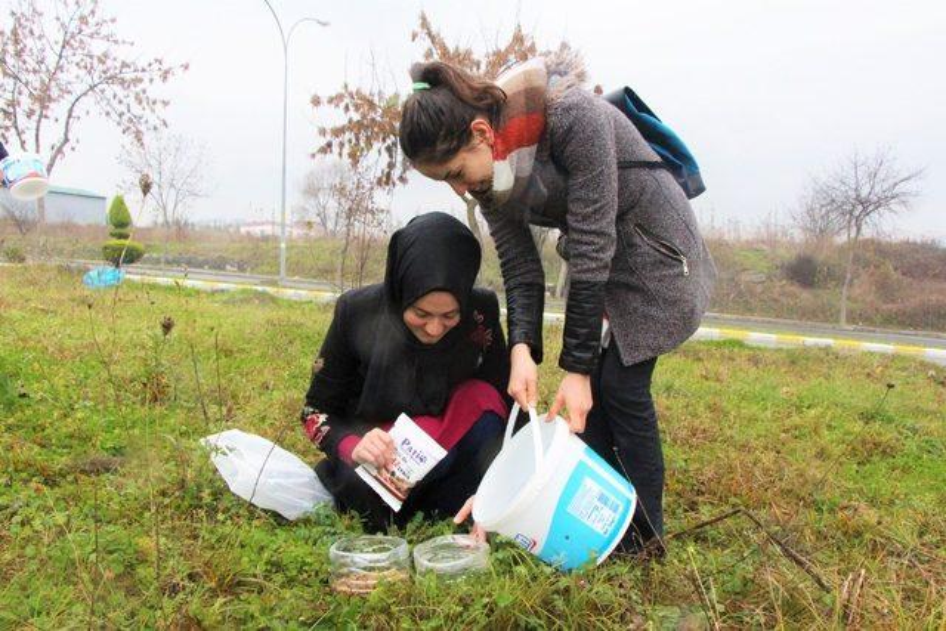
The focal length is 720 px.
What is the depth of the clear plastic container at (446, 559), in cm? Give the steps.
Endpoints: (412, 556), (489, 556)
True size ~ 18.2 cm
Size in the image = 489 - 412 = 77 px
Depth = focal length * true size / size in the image = 720 * 18.2 / 77 = 170.2 cm
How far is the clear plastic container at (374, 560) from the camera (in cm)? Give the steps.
Endpoints: (329, 564), (410, 564)
True size ~ 19.1 cm
Size in the image = 410 - 329 = 81 px
Depth = focal length * true size / size in the image = 720 * 19.1 / 81 = 169.8 cm
